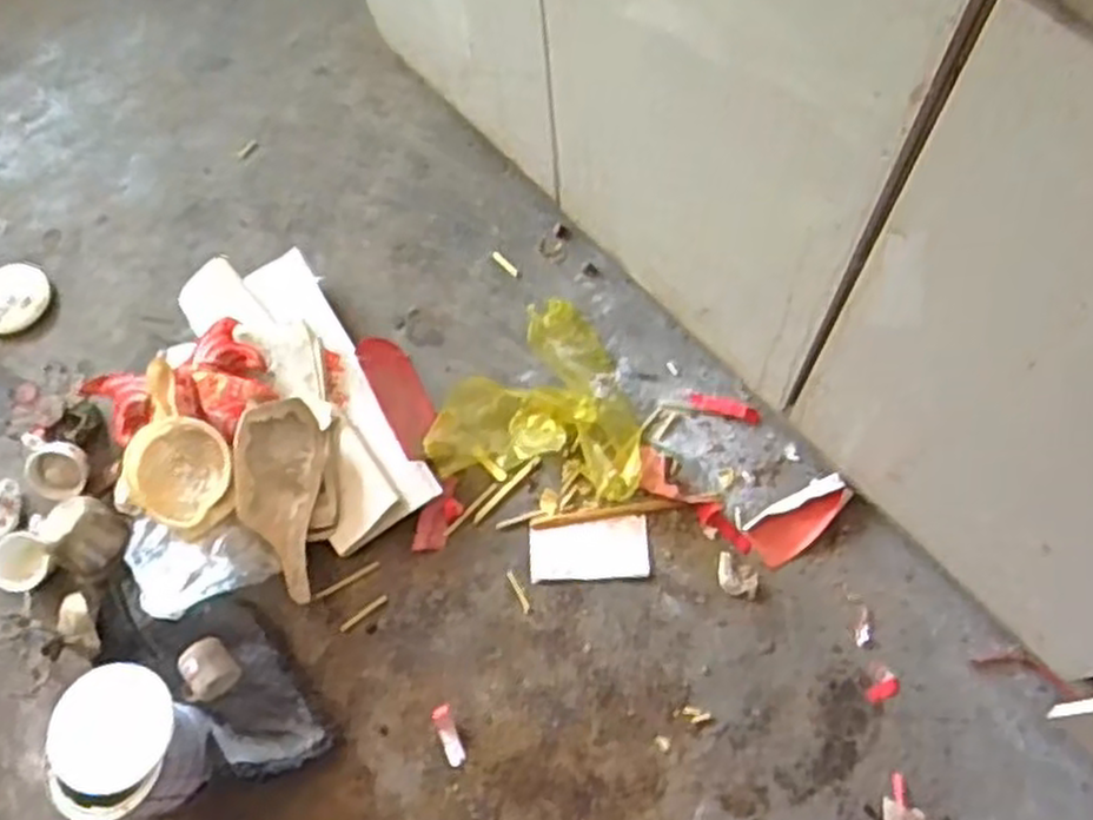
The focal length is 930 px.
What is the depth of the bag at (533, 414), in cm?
125.2
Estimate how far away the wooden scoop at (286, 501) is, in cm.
117.6
